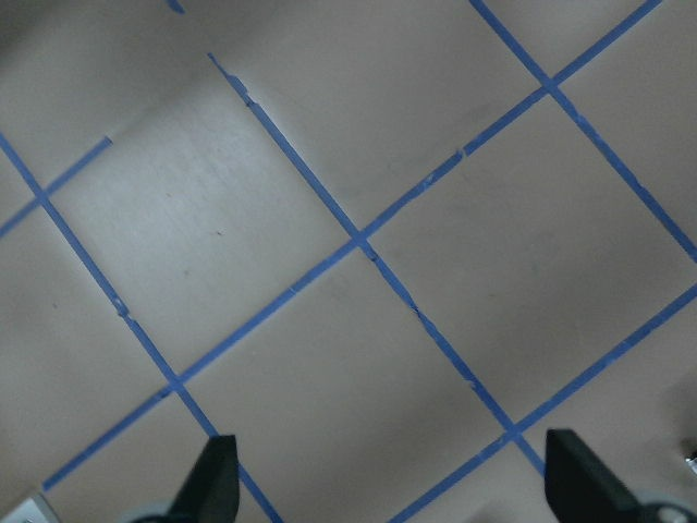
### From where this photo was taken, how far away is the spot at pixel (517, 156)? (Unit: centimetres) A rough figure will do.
It's roughly 50 centimetres from the lens.

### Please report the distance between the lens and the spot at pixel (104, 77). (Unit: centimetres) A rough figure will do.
It's 54 centimetres away.

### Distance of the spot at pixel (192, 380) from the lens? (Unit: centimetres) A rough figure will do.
52 centimetres from the camera.

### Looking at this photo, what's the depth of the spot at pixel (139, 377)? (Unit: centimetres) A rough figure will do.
52 centimetres, roughly.

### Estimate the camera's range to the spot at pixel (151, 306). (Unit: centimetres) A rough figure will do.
53 centimetres from the camera.

